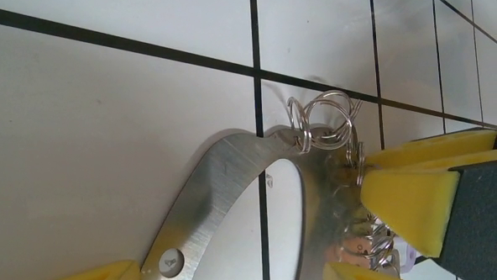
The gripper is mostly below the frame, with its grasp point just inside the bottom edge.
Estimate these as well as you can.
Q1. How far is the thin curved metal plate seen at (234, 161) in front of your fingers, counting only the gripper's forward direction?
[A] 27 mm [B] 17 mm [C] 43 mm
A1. C

